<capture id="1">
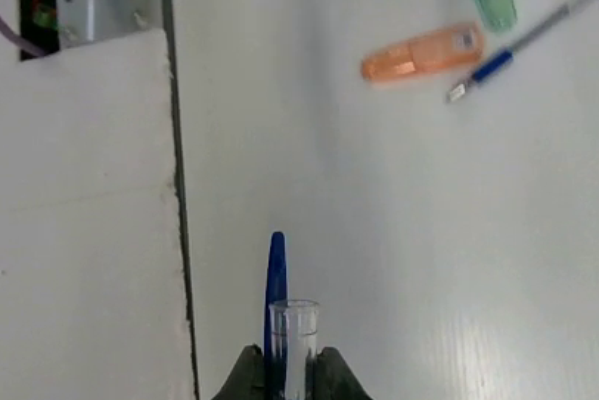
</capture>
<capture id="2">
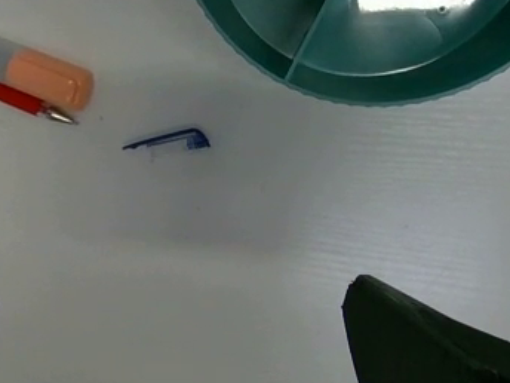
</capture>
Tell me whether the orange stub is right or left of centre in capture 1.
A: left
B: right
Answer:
B
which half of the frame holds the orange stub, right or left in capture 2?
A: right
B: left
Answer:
B
